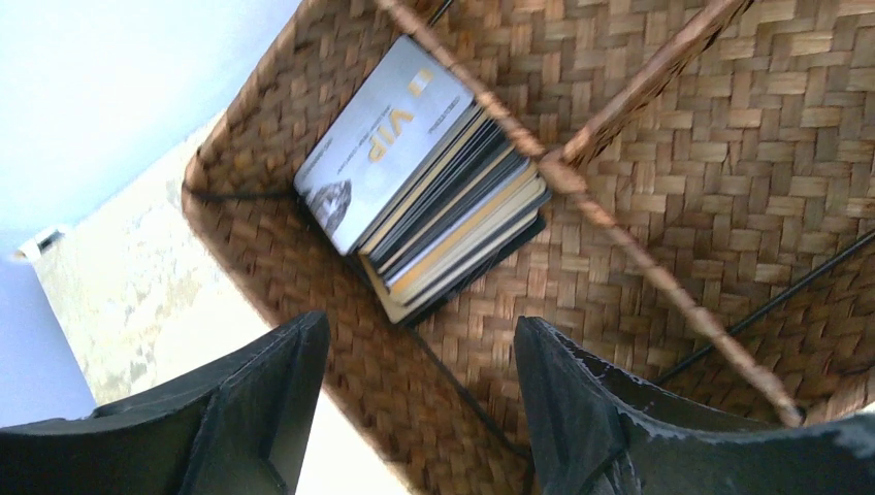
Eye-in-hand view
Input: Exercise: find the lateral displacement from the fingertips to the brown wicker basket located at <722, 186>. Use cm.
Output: The left-right offset of the brown wicker basket located at <722, 186> with respect to the end effector is 11.9 centimetres right.
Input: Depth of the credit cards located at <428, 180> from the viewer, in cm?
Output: The credit cards located at <428, 180> appears at a camera distance of 19.7 centimetres.
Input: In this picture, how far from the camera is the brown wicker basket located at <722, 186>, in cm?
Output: The range from the camera to the brown wicker basket located at <722, 186> is 17.7 centimetres.
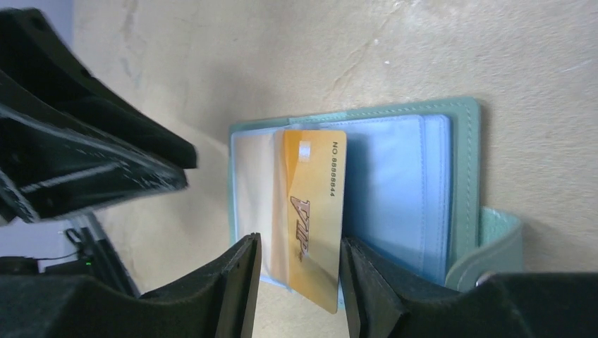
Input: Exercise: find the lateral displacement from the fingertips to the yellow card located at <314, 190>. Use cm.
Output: The left-right offset of the yellow card located at <314, 190> with respect to the end effector is 0.7 centimetres right.
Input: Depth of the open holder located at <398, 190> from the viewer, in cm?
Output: The open holder located at <398, 190> appears at a camera distance of 13.1 centimetres.
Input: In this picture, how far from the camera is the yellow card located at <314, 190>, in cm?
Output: The range from the camera to the yellow card located at <314, 190> is 14.9 centimetres.
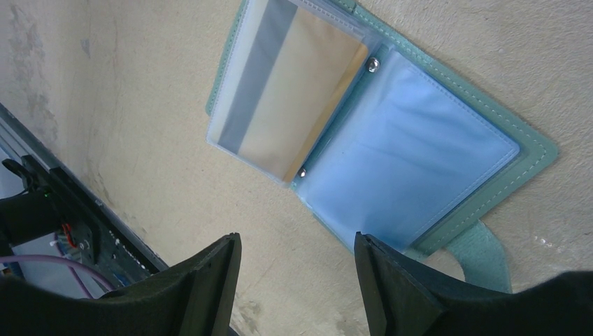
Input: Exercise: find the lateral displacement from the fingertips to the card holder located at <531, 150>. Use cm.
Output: The left-right offset of the card holder located at <531, 150> with respect to the end effector is 8.9 centimetres right.
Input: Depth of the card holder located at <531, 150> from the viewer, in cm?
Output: The card holder located at <531, 150> appears at a camera distance of 11.3 centimetres.
